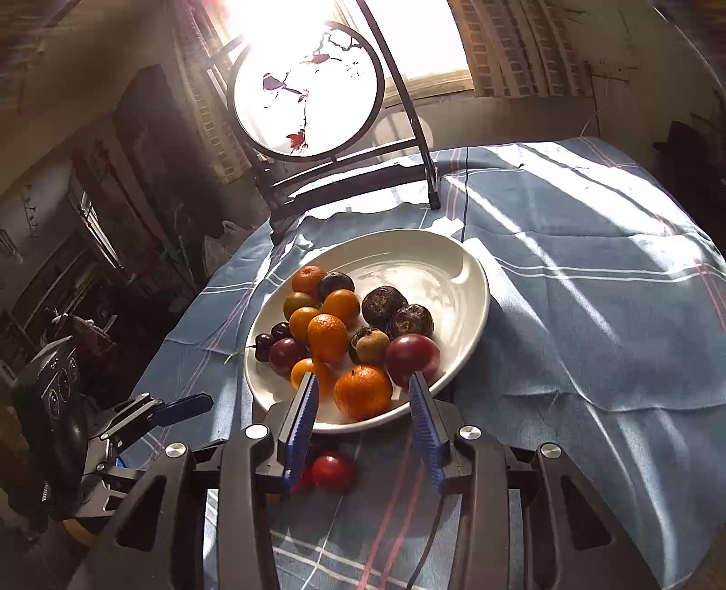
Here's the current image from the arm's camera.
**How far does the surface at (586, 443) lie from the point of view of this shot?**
122 millimetres

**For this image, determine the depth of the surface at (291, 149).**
473 millimetres

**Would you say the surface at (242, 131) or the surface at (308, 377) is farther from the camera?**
the surface at (242, 131)

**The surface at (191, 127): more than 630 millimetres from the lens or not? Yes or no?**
yes

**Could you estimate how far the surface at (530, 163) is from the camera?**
443 millimetres

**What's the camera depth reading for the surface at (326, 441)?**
201 millimetres

